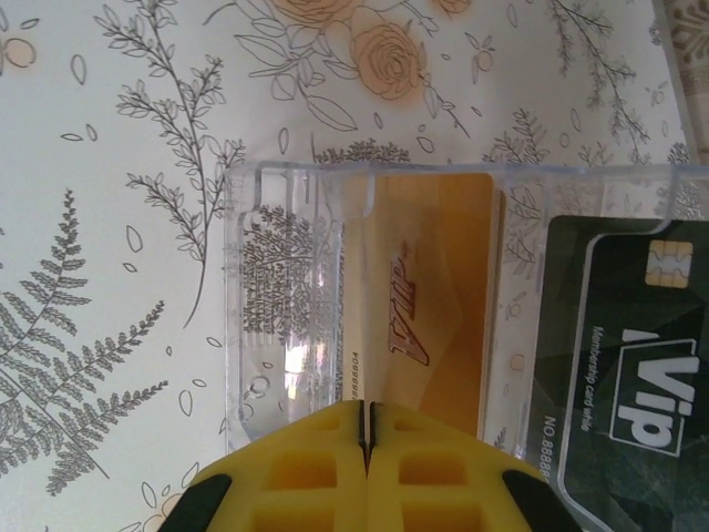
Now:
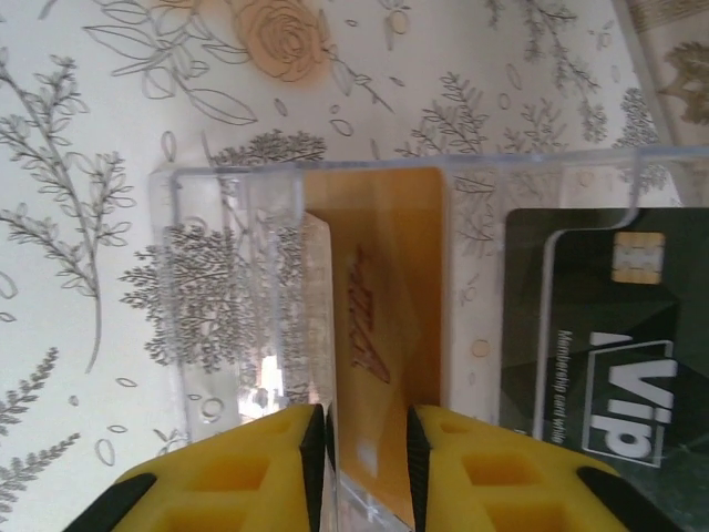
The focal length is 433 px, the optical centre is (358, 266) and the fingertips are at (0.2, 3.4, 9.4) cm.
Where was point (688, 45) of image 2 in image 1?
out of view
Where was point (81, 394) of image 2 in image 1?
[176, 345]
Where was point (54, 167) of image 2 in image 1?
[191, 146]
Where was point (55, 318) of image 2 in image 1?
[168, 275]
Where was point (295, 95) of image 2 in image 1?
[391, 112]
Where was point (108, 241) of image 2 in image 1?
[220, 214]
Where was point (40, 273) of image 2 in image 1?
[163, 234]
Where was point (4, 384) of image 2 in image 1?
[118, 326]
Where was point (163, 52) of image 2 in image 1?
[291, 62]
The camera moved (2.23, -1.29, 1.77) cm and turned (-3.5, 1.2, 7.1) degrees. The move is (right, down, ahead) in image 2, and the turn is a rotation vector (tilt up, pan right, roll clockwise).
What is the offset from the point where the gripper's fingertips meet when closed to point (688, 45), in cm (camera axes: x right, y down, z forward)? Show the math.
In image 1: out of view, so can't triangulate
Depth by eye ~ 21.9 cm
Right of the camera ~ 16.9 cm
Down from the camera ~ -11.3 cm
From the fingertips = (right, down, depth) - fingertips = (16.9, -11.3, 21.9) - (0.2, 3.4, 9.4) = (16.7, -14.7, 12.5) cm
Between the fingers? no
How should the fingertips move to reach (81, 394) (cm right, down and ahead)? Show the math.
In image 1: (176, 345)
Lens distortion: small
Without the rotation = (176, 345) rotated by (3.5, -1.2, -7.1) degrees = (177, 341)
Shift in x = 177 - 81 = 96 px
Pixels from centre = 177 - 358 = -181 px
Depth = (focal length * move right - pixels from centre * move ahead) / shift = (433 * 2.23 - (-181) * 1.77) / 96 = (965.59 - (-320.37)) / 96 = 1285.96 / 96 = 13.4 cm
Right of the camera = (x - centre x) * depth / focal length = (81 - 358) * 13.4 / 433 = -8.6 cm
Down from the camera = (y - centre y) * depth / focal length = (394 - 266) * 13.4 / 433 = 4.0 cm
From the fingertips = (right, down, depth) - fingertips = (-8.6, 4.0, 13.4) - (0.2, 3.4, 9.4) = (-8.8, 0.6, 4.0) cm
Between the fingers? no
